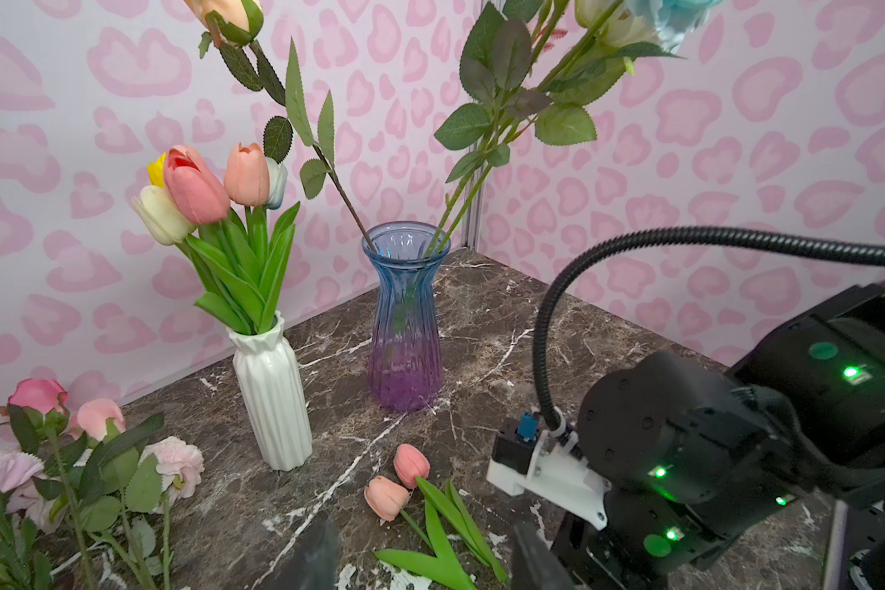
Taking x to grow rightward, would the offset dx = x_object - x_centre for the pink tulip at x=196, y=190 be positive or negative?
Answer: Negative.
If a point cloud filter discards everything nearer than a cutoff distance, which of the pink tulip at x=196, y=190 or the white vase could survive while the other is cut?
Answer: The white vase.
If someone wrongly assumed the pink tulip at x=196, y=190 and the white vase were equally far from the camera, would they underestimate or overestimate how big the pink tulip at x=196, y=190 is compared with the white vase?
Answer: Overestimate.
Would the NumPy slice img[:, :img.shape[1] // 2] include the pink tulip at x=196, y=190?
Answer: Yes.
